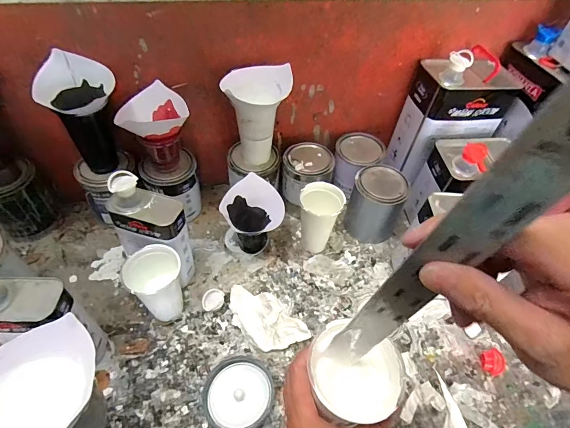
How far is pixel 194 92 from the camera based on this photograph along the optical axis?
663 mm

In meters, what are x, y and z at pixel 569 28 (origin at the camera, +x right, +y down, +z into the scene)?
(0.500, -0.326, 0.626)

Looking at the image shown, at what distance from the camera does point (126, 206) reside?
1.820ft

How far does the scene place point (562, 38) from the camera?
0.638 m

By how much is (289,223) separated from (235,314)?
9.71 inches

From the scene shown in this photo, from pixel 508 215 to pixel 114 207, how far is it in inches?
21.13

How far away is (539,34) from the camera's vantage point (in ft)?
2.180

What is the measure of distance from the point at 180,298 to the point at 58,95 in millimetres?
390

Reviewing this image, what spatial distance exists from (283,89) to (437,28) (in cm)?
30.9

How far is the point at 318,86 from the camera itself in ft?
2.313

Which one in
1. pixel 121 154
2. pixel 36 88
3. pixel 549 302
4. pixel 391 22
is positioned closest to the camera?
pixel 549 302

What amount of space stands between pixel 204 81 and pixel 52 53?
0.768ft

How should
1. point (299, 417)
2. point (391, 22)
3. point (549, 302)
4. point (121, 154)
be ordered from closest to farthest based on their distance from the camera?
point (549, 302) < point (299, 417) < point (391, 22) < point (121, 154)

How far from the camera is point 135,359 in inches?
23.02

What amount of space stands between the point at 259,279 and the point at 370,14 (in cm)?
51.4

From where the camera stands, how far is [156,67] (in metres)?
0.613

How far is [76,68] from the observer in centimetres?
57.9

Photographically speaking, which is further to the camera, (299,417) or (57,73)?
(57,73)

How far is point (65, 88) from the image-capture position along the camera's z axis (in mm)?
577

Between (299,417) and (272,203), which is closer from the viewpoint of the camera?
(299,417)

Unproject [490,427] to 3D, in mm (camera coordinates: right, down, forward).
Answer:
(318, 329, 549)

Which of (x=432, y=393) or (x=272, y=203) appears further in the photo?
(x=272, y=203)

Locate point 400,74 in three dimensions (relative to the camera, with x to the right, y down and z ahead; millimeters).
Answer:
(232, -280, 716)
